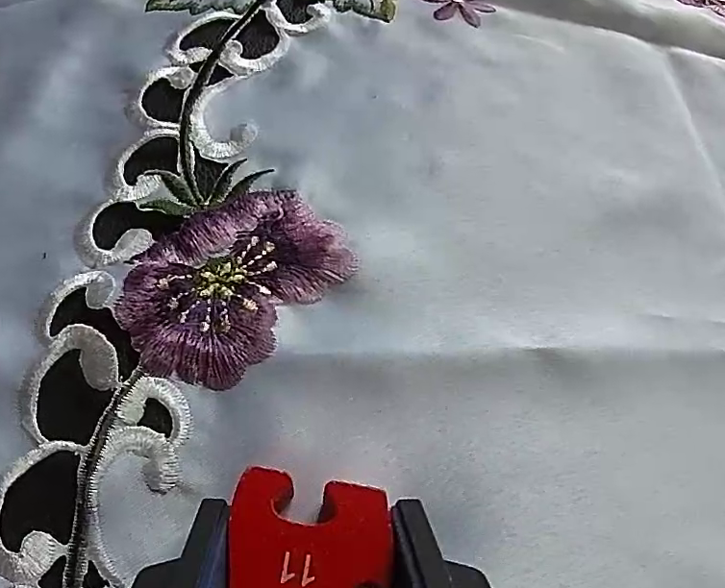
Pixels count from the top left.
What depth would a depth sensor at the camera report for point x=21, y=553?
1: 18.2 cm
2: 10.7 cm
2: 10.7 cm
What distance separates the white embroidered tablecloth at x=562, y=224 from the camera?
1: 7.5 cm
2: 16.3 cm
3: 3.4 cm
2: 16.3 cm
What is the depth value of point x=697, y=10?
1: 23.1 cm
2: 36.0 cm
1: 23.1 cm
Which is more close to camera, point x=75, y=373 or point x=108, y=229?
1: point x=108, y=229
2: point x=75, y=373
2: point x=75, y=373
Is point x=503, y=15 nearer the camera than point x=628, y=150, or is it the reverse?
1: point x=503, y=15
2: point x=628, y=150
2: point x=628, y=150
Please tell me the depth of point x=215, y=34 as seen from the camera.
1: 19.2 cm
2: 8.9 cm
1: 19.2 cm
